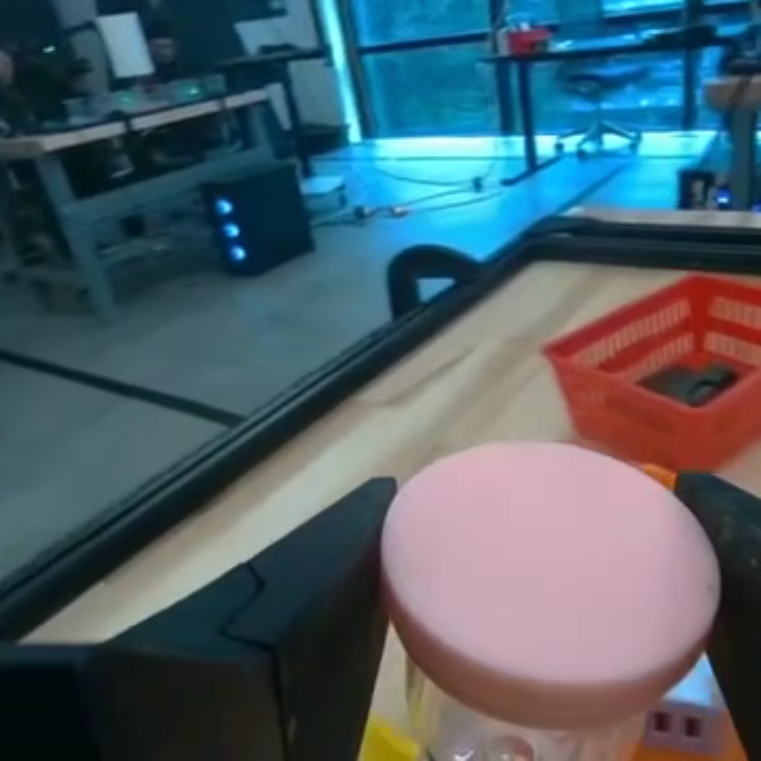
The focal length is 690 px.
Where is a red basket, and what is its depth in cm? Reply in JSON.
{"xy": [759, 328], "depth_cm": 44.1}
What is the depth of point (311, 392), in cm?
48.0
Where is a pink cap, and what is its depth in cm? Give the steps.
Location: (552, 571)
Opposite edges: (385, 585), (717, 585)
Span in the image = 717 - 385 = 332 px
Real span ≈ 4.1 cm
Depth = focal length · real span / span in the image = 690 · 4.1 / 332 = 8.5 cm
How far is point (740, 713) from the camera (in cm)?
8.6
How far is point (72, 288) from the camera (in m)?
3.802
